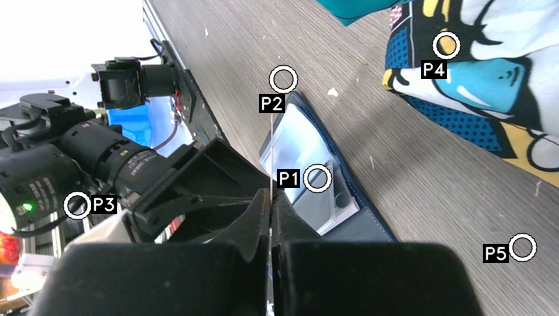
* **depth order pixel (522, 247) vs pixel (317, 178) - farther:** Pixel (317, 178).
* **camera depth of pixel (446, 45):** 12 centimetres.
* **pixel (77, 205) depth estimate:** 26 centimetres.
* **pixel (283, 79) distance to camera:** 28 centimetres.
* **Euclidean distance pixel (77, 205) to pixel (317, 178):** 22 centimetres.
